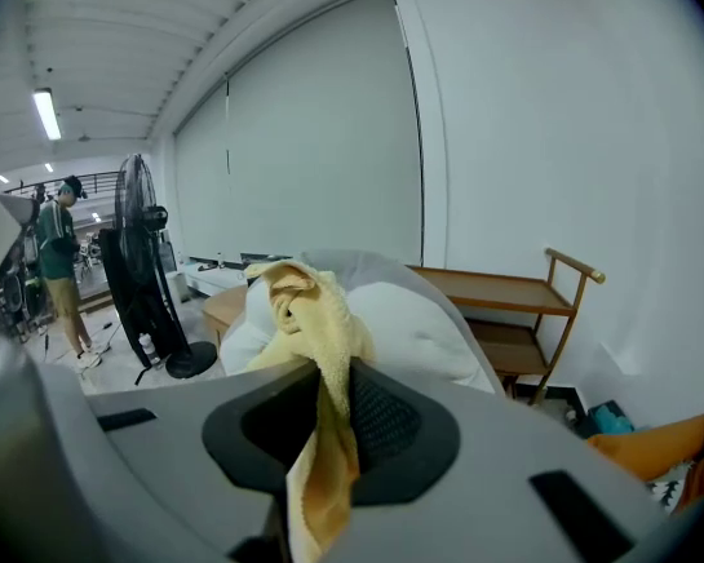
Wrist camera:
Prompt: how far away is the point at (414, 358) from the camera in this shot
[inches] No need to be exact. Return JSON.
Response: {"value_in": 12}

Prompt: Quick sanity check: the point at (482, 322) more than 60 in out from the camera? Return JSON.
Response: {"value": false}

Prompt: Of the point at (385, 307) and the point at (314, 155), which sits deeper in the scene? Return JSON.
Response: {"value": "point at (314, 155)"}

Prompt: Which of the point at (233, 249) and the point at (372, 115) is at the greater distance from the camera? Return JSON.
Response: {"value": "point at (233, 249)"}

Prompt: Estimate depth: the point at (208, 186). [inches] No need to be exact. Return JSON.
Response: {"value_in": 68}

